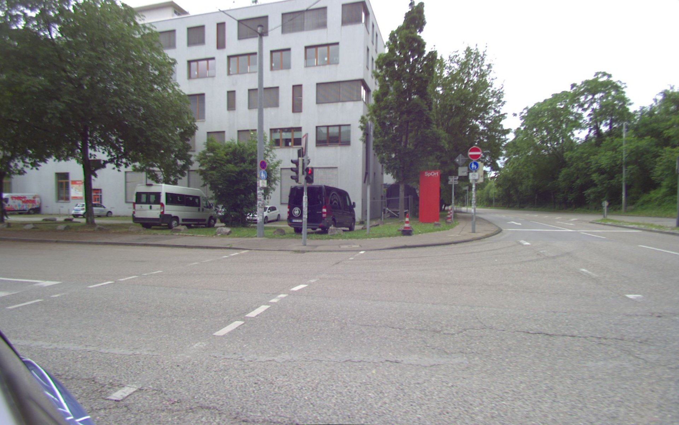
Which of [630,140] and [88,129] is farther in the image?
[630,140]

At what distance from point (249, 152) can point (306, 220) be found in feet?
29.1

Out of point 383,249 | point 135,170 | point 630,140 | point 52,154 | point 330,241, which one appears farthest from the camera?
point 630,140

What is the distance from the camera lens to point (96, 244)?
15.2 m

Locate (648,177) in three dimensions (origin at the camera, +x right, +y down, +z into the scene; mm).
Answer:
(36614, -3790, 41133)

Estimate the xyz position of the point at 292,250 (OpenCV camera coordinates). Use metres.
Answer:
(-1.51, 1.39, 12.81)

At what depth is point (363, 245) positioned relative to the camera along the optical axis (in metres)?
13.4

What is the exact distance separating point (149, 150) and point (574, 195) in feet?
182

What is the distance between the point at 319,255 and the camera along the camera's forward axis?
11.8 metres

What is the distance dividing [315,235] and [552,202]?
218ft

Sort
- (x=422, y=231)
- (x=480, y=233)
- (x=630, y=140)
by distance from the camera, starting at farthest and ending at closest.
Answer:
(x=630, y=140) > (x=422, y=231) > (x=480, y=233)

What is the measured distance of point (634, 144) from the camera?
3755cm

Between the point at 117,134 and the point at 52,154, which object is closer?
the point at 117,134

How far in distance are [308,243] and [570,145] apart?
155 feet

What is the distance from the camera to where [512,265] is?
8.75 meters

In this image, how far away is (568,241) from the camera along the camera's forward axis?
45.4ft

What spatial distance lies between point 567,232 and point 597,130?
39.1 m

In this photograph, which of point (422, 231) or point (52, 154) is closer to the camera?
point (422, 231)

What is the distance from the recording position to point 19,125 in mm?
18815

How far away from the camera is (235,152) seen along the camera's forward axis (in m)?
20.2

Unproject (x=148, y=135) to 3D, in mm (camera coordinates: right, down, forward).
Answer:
(-10028, -3976, 19007)

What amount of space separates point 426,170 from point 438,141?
5.81m

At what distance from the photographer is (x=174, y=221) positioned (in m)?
19.9
